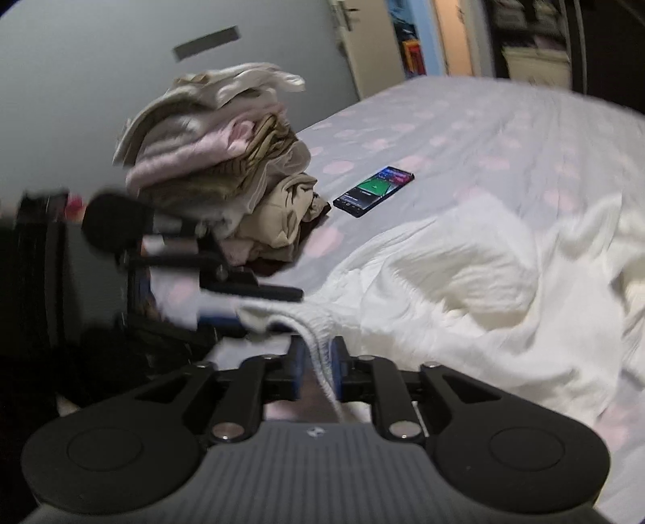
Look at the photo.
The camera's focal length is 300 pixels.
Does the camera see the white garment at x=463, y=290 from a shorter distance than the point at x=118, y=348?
no
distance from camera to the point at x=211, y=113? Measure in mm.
approximately 365 mm
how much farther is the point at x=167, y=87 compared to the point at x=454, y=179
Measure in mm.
approximately 747 mm
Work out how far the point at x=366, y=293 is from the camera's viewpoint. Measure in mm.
approximately 329 mm
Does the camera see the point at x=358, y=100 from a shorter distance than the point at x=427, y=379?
no
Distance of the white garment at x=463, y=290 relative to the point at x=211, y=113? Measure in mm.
approximately 394 mm
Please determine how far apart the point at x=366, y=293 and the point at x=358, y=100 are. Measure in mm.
approximately 2376 mm
